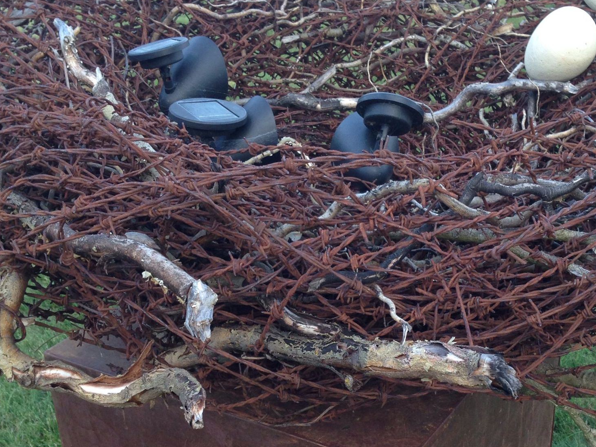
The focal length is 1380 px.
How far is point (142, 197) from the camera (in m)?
1.922
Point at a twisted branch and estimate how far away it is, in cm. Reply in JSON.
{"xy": [72, 374], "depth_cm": 197.4}
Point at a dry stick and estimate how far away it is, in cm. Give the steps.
Pixel: (364, 356)
Edge pixels: (168, 353), (514, 372)
Apparent size = √((514 − 168)² + (372 − 353)²) = 347 px
True size ≈ 46.6 cm
Distance = focal length × true size ÷ apparent size = 1380 × 46.6 ÷ 347 = 185.3 cm
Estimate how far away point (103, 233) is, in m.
1.893
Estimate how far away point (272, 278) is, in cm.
186.5
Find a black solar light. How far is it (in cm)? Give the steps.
Pixel: (227, 122)
Edge pixels: (169, 112), (277, 131)
Apparent size = √((277 − 169)² + (131 − 112)²) = 110 px
True size ≈ 18.0 cm
Distance = focal length × true size ÷ apparent size = 1380 × 18.0 ÷ 110 = 225.8 cm
